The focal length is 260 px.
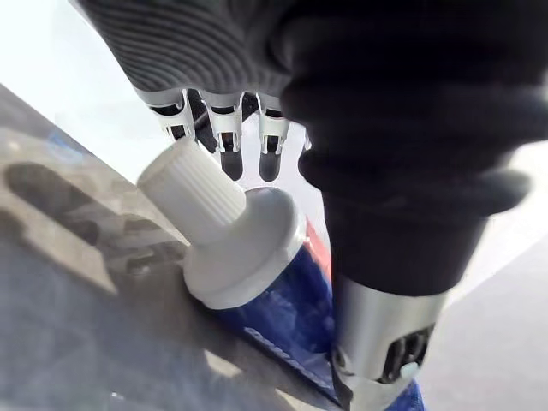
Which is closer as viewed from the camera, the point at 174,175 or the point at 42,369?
the point at 42,369

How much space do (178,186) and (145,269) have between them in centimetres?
2.7

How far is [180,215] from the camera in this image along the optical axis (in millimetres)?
83

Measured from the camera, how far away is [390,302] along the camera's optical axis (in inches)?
2.54

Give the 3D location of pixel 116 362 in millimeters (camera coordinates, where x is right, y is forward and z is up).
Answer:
(-29, 46, -27)

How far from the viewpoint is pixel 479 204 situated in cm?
4.9

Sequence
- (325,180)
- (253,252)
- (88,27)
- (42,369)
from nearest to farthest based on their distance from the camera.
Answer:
(42,369), (325,180), (253,252), (88,27)

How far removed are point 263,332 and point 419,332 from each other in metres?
0.048

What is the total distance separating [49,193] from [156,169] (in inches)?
1.09

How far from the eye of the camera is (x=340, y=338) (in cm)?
8.1

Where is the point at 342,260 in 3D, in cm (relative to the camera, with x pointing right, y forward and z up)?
(1.6, 6.7, -1.2)

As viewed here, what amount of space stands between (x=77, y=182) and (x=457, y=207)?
3.63 inches

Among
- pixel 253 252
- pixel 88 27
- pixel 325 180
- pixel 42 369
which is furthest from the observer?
pixel 88 27

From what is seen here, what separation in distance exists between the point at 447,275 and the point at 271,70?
6.4 centimetres

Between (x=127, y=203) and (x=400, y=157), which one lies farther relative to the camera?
(x=127, y=203)

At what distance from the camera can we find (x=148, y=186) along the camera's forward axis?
82 millimetres

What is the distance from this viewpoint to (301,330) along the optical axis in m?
0.092

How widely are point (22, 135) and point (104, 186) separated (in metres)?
0.022

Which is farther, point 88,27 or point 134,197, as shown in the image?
point 88,27

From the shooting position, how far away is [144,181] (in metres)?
0.082

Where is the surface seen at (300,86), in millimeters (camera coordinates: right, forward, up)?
(4, 53, 26)

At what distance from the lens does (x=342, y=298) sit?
2.87 inches

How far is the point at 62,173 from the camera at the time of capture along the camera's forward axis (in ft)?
0.222
